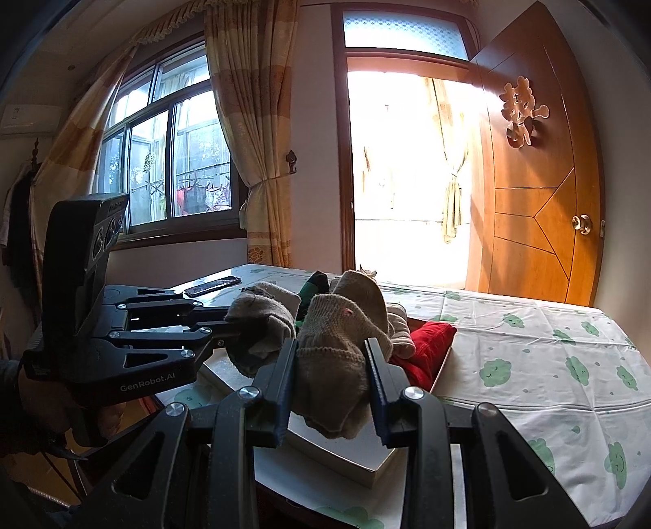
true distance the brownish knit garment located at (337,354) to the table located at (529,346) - 37 cm
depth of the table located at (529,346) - 29 cm
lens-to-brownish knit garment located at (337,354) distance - 10 cm
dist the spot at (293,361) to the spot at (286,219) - 119 cm
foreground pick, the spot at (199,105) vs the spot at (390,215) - the spot at (199,105)
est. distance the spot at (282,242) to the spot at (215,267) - 44 cm
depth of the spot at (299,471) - 16 cm
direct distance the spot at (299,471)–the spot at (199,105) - 189 cm
